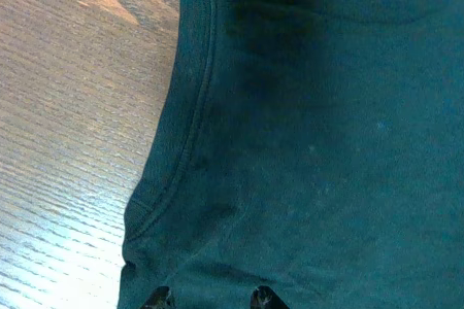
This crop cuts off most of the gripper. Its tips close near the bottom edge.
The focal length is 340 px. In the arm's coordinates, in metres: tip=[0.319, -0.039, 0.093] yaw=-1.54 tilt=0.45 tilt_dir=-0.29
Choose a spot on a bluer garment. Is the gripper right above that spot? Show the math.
Bluer garment: at (338, 189)
Where the gripper would land: (186, 237)
Offset right in the image ≈ 0.095 m
Offset up in the image ≈ 0.029 m
Image right, in the arm's axes = (cos(yaw), sin(yaw)) = (cos(-1.54), sin(-1.54)) = (0.031, -1.000)
Image up, in the arm's axes = (-sin(yaw), cos(yaw)) = (1.000, 0.031)
Move = offset right × image right + offset up × image up = 0.095 × (0.031, -1.000) + 0.029 × (1.000, 0.031) = (0.032, -0.094) m
Goal = tip + move = (0.319, -0.039) + (0.032, -0.094) = (0.351, -0.133) m
Length of the move = √(0.032² + (-0.094)²) = 0.099 m
Lined up (within 0.02 m)? 0.099 ≥ 0.02, so no
